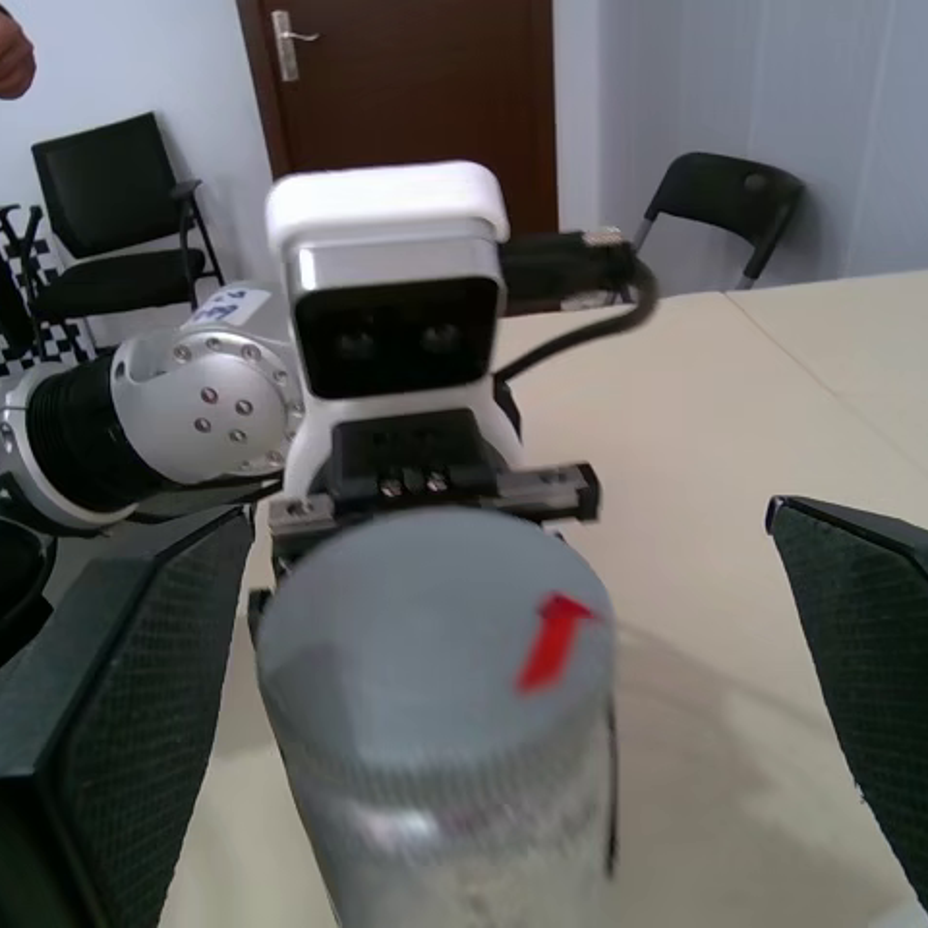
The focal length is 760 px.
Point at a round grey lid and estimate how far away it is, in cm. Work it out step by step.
Pixel: (434, 638)
Edges: (257, 648), (612, 630)
Size in pixels = √((612 − 257)² + (648 − 630)²) = 355 px
Actual size ≈ 4.9 cm
Distance = focal length × actual size / size in pixels = 760 × 4.9 / 355 = 10.5 cm
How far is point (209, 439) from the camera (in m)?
0.267
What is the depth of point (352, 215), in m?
0.149
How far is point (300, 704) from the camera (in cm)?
9.7
